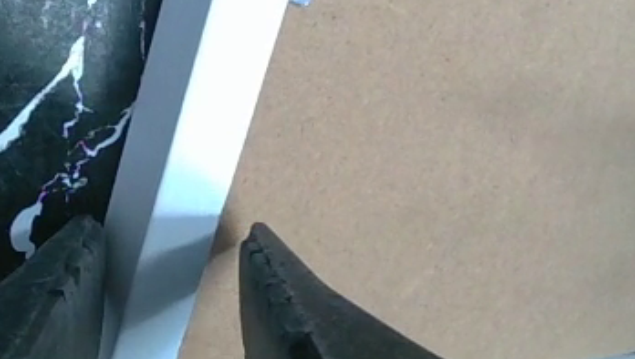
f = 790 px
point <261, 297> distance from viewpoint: 10.9 cm.
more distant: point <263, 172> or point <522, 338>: Point <522, 338>.
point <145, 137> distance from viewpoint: 13.6 cm.
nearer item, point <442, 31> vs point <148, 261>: Point <148, 261>.
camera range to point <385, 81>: 16.6 cm.
